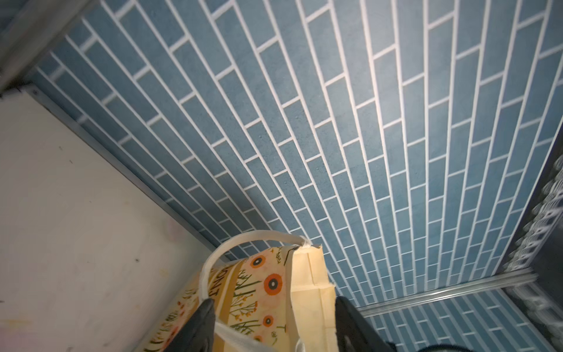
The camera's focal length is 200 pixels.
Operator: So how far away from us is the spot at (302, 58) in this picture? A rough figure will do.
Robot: roughly 32 centimetres
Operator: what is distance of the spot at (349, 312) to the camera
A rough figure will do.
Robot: roughly 8 centimetres
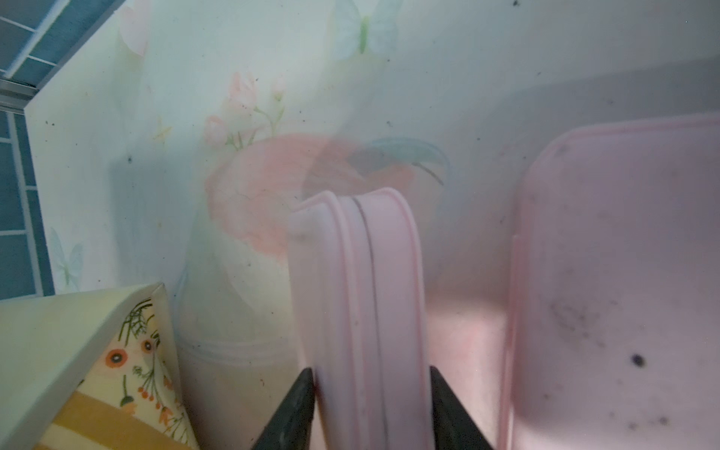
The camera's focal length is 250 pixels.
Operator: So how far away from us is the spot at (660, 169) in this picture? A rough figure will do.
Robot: roughly 7 centimetres
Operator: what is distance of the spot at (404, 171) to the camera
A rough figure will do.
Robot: roughly 13 centimetres
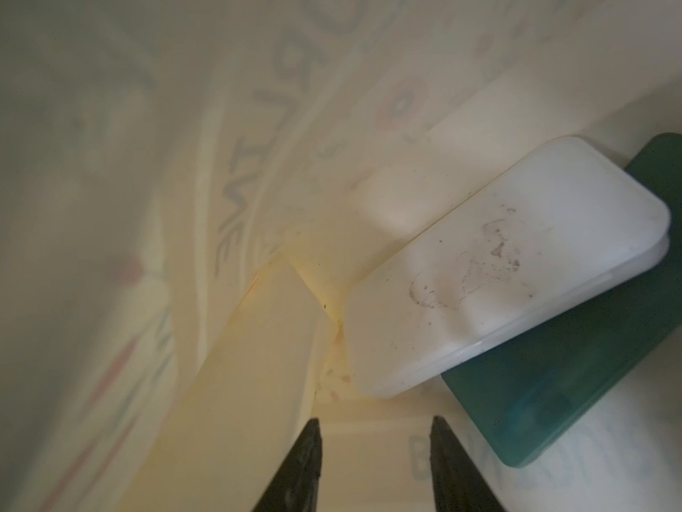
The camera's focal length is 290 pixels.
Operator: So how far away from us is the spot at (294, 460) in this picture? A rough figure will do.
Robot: roughly 7 centimetres
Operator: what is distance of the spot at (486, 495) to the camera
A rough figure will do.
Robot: roughly 6 centimetres
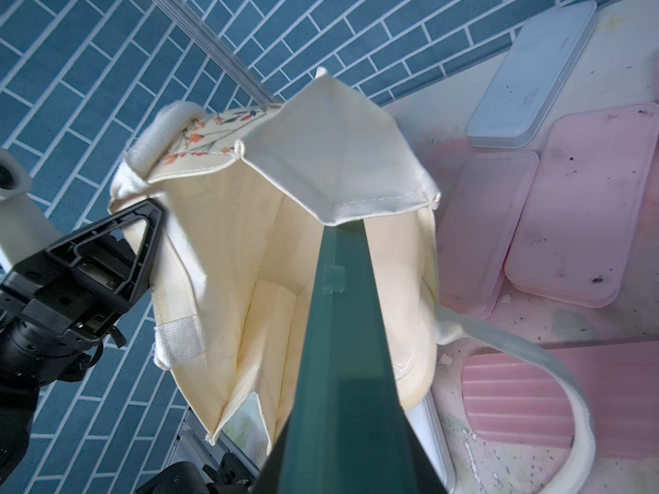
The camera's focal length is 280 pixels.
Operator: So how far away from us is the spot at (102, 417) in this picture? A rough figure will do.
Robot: roughly 54 centimetres
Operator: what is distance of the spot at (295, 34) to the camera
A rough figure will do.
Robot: roughly 60 centimetres
